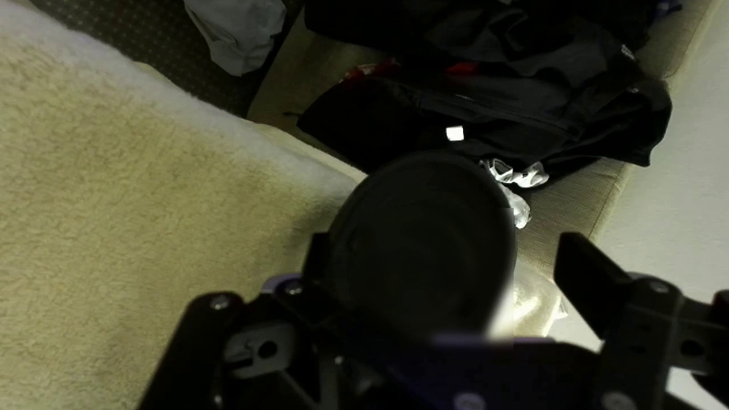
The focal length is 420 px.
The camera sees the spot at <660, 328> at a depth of 92 mm.
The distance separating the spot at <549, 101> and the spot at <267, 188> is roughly 820 mm.
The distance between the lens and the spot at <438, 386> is 72 mm.
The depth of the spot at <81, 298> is 158 mm.
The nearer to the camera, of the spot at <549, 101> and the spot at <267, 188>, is the spot at <267, 188>.
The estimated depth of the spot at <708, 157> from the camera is 937 mm.
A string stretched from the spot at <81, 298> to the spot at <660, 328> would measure 184 mm.
